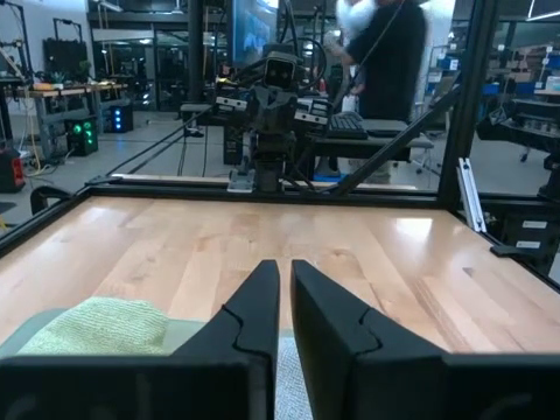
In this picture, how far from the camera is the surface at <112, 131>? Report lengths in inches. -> Roughly 195.2in.
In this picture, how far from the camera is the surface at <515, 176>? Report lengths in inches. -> Roughly 137.5in.
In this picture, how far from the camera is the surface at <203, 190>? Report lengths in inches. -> Roughly 30.2in.
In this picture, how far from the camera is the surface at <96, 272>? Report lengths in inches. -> Roughly 18.2in.
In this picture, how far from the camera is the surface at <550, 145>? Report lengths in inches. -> Roughly 30.8in.
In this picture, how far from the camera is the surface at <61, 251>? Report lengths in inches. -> Roughly 20.0in.
